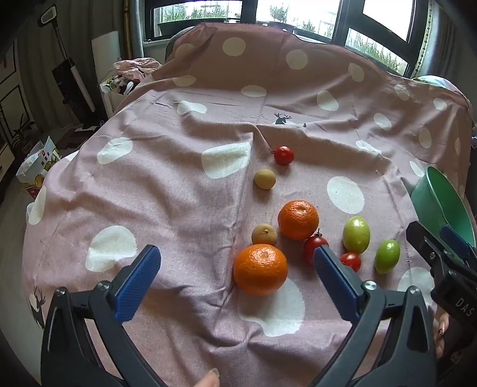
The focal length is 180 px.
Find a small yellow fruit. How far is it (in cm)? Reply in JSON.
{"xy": [264, 233], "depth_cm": 16.9}
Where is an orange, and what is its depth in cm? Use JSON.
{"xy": [261, 268], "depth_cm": 13.1}
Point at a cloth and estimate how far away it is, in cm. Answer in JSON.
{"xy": [164, 175], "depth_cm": 22.3}
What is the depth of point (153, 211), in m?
0.20
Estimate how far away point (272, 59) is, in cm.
41.6
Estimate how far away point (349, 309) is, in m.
0.06
